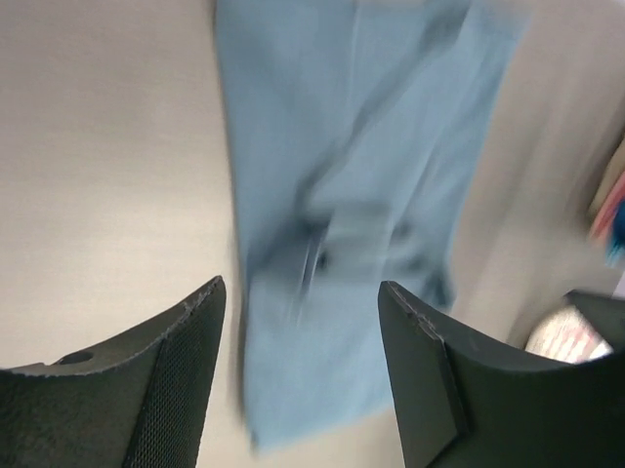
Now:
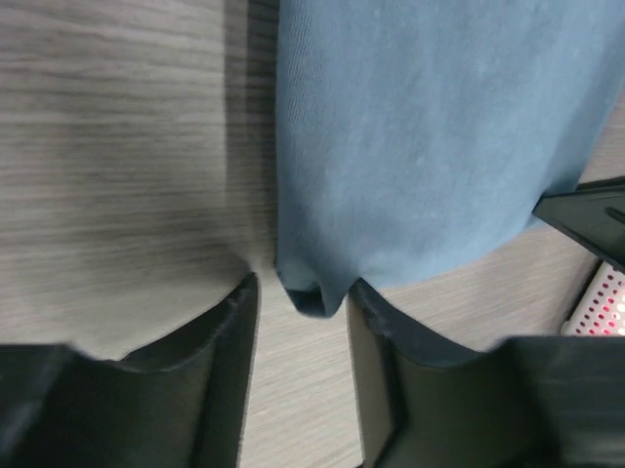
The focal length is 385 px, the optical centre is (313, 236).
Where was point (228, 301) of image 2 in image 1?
on the gripper
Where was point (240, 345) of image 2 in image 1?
on the gripper
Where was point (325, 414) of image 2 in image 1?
out of view
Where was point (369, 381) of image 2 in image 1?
on the gripper
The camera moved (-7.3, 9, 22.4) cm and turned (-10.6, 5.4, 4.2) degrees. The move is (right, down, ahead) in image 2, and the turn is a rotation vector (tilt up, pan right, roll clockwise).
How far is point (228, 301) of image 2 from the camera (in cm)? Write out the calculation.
Same point in image 1: it moves with the camera, so can't triangulate
Estimated depth ≈ 11.1 cm
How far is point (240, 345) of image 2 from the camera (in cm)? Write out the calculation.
Same point in image 1: it moves with the camera, so can't triangulate
Estimated depth ≈ 10.2 cm
